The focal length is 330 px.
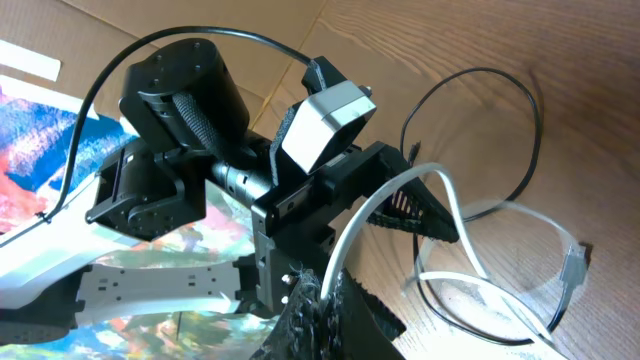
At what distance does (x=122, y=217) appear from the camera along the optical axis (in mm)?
238

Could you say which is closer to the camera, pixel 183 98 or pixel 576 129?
pixel 183 98

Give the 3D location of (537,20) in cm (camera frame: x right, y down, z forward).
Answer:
(28.8, -20.7, 42.0)

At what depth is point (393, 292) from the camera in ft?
1.553

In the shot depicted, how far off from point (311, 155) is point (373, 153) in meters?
0.075

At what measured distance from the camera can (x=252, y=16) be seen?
0.803 m

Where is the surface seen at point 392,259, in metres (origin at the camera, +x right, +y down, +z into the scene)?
(0.114, 0.122, 0.490)

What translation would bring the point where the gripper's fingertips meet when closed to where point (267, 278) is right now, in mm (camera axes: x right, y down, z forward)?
(-28, 22, 90)

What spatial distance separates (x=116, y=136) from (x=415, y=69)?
750mm

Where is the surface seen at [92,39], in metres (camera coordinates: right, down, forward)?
(-0.489, -0.303, 0.699)

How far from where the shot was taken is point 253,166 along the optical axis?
0.782ft

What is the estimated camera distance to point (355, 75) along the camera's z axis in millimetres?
675

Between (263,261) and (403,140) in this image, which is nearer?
(263,261)

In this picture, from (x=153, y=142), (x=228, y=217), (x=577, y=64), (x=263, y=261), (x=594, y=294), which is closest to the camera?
(x=263, y=261)

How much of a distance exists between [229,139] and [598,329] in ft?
1.216

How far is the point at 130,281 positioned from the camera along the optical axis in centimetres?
40.3

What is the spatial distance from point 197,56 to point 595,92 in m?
0.406

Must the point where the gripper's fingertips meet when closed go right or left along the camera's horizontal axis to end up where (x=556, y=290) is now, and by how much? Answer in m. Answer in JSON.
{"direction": "right", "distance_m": 0.246}

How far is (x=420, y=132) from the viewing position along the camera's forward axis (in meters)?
0.512

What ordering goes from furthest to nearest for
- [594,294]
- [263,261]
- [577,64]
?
[577,64] → [594,294] → [263,261]

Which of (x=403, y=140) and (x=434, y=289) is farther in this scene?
(x=403, y=140)

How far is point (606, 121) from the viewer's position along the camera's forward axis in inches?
13.24

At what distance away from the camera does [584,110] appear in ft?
1.160

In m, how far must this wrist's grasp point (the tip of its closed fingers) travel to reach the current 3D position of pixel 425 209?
0.159

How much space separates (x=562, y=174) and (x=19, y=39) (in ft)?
3.178

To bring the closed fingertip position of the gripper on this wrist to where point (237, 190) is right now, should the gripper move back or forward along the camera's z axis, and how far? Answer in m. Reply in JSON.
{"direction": "forward", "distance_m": 0.143}

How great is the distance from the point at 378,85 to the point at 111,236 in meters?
0.509
